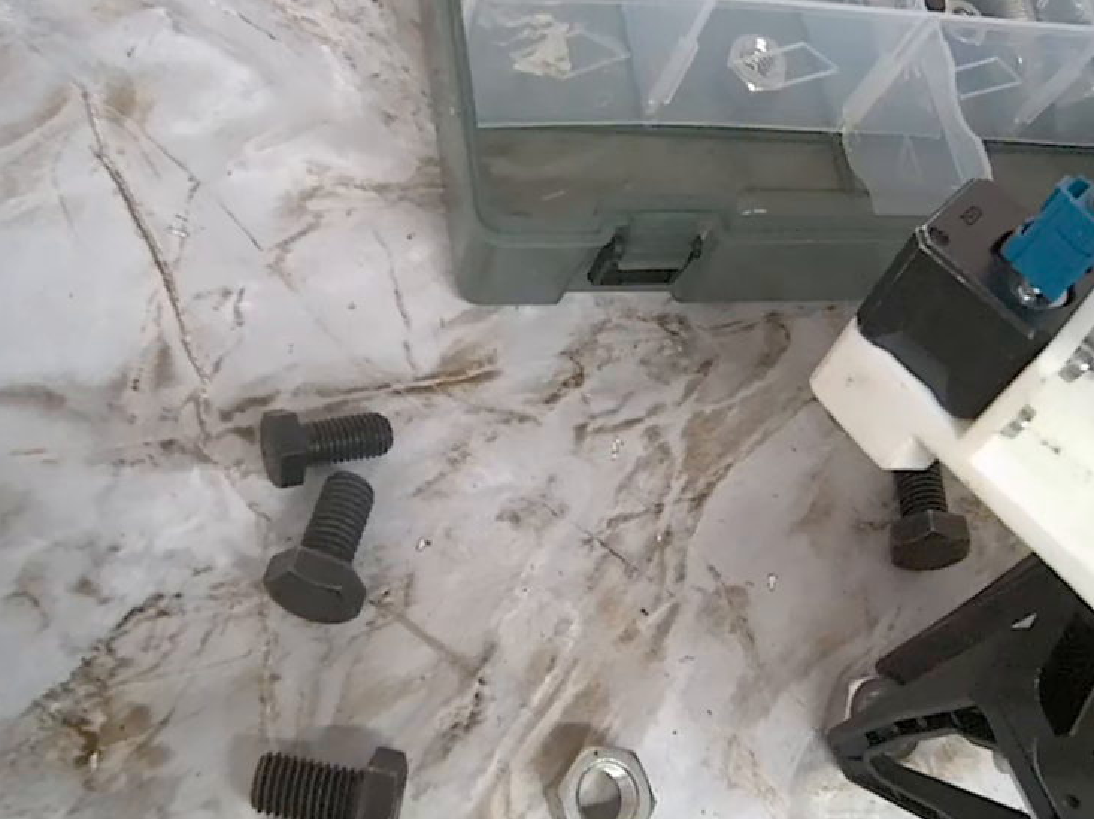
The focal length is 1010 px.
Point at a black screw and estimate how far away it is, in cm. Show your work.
Location: (309, 791)
Edges: (253, 783), (401, 811)
Span in the image = sqrt((401 - 253)**2 + (811 - 783)**2) = 151 px
Actual span ~ 3.5 cm
Depth = focal length * actual span / span in the image = 1010 * 3.5 / 151 = 23.4 cm
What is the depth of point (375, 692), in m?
0.255
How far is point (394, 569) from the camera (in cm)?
26.7
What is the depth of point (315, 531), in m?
0.250
